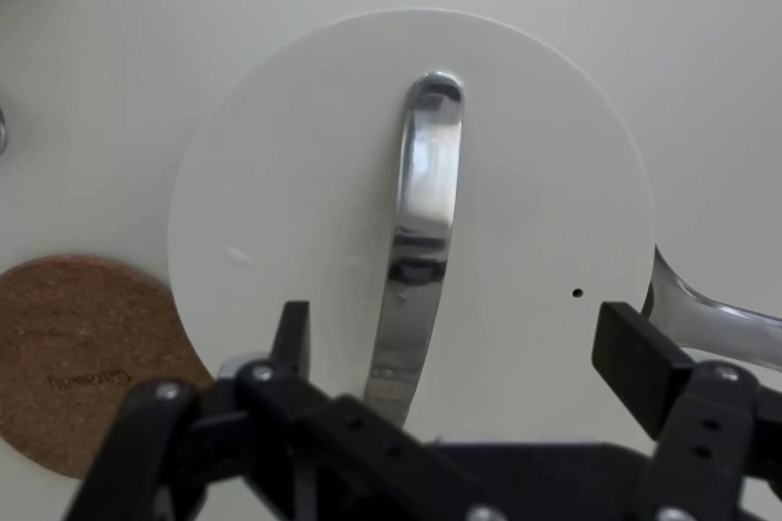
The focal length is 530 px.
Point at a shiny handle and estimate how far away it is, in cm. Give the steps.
Location: (429, 165)
Edge pixels: (391, 244), (447, 252)
Size in the image = √((447 − 391)² + (252 − 244)²) = 57 px
Real size ≈ 1.9 cm
Depth = focal length × real size ÷ size in the image = 530 × 1.9 ÷ 57 = 17.7 cm
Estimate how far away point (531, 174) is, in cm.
20.9
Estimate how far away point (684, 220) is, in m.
0.34
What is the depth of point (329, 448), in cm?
8.7
